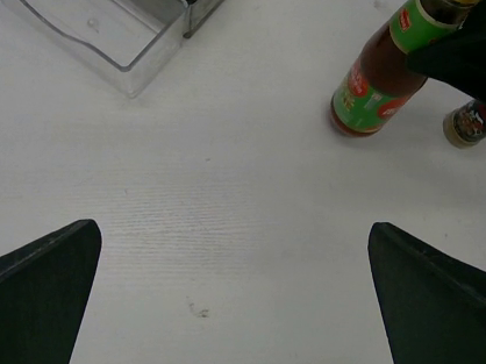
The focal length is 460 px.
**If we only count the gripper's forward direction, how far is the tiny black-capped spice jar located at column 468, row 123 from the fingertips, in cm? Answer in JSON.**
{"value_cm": 22.0}

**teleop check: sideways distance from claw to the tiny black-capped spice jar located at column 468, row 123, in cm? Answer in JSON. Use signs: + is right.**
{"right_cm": 20.5}

